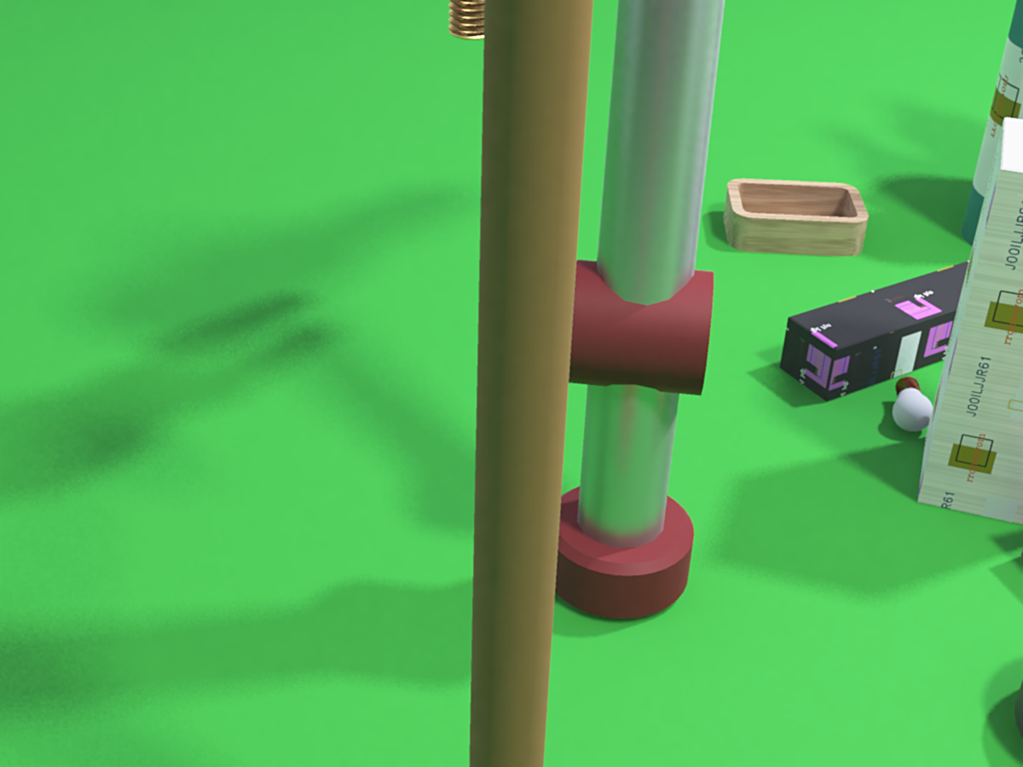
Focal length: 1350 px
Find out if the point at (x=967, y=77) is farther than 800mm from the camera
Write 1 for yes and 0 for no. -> 1
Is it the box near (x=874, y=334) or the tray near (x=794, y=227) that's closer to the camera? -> box
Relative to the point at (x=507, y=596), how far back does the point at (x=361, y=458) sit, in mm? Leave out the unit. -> 376
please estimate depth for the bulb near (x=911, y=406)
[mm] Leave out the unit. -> 775
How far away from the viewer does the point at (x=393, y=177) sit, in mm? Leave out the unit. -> 1058
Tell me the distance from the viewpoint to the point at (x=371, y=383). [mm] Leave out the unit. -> 813
